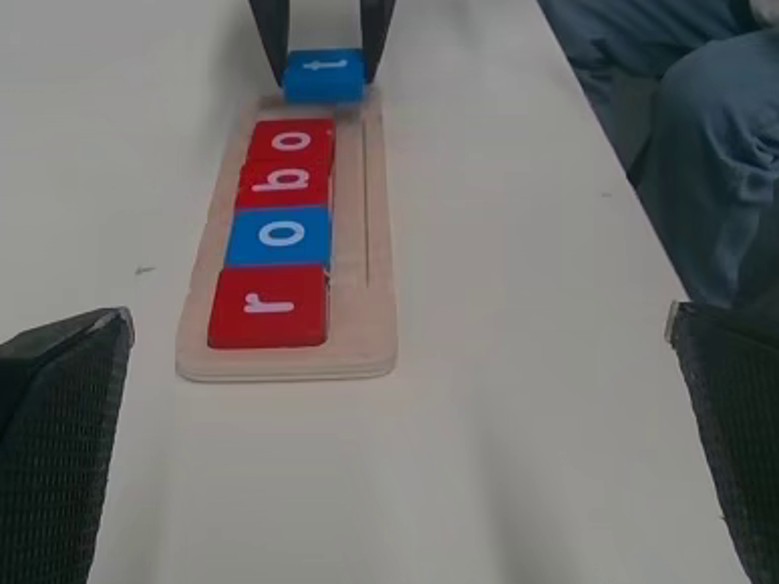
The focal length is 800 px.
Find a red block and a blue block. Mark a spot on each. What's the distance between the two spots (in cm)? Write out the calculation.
Red block: pixel (266, 307), depth: about 23.1 cm
Blue block: pixel (270, 236), depth: about 25.9 cm
Difference across the image: about 2.1 cm
Depth difference = 25.9 - 23.1 = 2.8 cm
Straight-line distance = sqrt(difference across the image^2 + depth difference^2) = sqrt(2.1^2 + 2.8^2) = 3.5 cm
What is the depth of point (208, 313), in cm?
23.8
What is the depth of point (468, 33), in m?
0.405
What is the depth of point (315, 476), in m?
0.191
